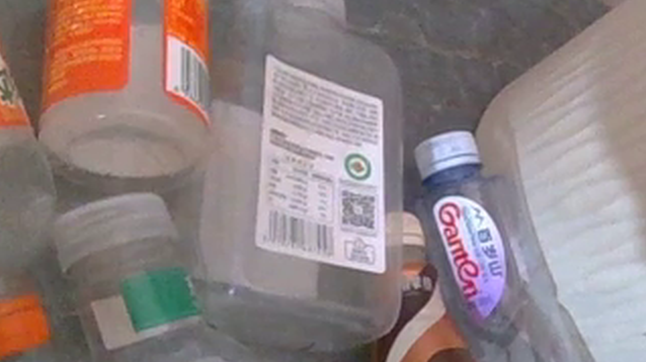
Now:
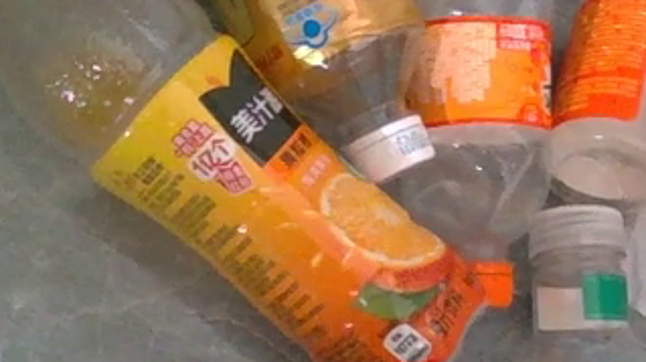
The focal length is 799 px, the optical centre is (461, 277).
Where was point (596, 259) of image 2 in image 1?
[140, 257]
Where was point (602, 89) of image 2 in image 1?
[80, 59]
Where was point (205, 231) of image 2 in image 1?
out of view
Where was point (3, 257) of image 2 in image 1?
out of view
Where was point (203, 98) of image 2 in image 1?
out of view
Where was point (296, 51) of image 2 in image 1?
out of view
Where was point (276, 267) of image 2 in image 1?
out of view
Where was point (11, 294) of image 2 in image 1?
out of view
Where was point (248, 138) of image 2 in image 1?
out of view
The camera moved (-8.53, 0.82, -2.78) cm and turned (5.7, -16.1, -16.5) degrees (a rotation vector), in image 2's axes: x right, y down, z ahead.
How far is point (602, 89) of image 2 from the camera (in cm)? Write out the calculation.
In image 1: (80, 59)
Lens distortion: small
Corrected for the turn = (80, 59) rotated by (-5.7, 16.1, 16.5) degrees = (389, 96)
Parallax in x = 389 − 602 = -213 px
Pixels from centre = 389 − 461 = -72 px
Depth = (focal length × move right − pixels from centre × move ahead) ÷ parallax = (799 × (-8.53) − (-72) × (-2.78)) ÷ (-213) = (-6815.47 − 200.16) ÷ (-213) = -7015.63 ÷ (-213) = 32.9 cm
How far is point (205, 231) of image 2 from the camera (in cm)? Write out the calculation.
In image 1: out of view, so can't triangulate
Depth ≈ 24.7 cm
